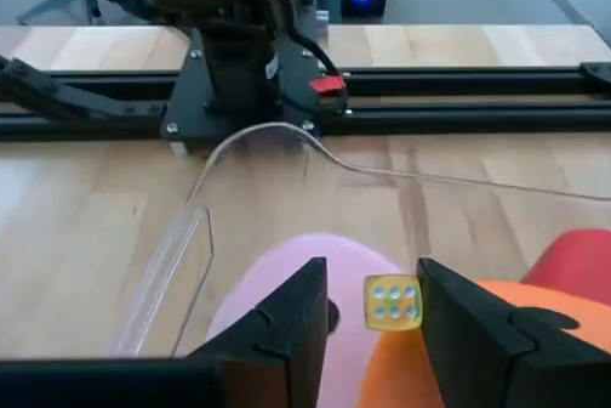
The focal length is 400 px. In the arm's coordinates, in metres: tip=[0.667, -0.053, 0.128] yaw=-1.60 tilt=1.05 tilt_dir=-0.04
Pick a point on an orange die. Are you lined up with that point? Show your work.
Orange die: pixel (392, 304)
Spot straight below the gripper: (355, 403)
Error right in the picture ≈ 0.002 m
Error up in the picture ≈ -0.011 m (as if seen from straight overhead; perspective puts the point's pixel above the landing spot)
Picture right, in the arm's axes = (cos(yaw), sin(yaw)) = (cos(-1.60), sin(-1.60)) = (-0.029, -1.000)
Picture up, in the arm's axes = (-sin(yaw), cos(yaw)) = (1.000, -0.029)
Move = error right × picture right + error up × picture up = 0.002 × (-0.029, -1.000) + (-0.011) × (1.000, -0.029) = (-0.011, -0.002) m
Goal = tip + move = (0.667, -0.053) + (-0.011, -0.002) = (0.656, -0.055) m
Distance to move = √((-0.011)² + (-0.002)²) = 0.011 m
Lined up (within 0.02 m)? 0.011 < 0.02, so yes
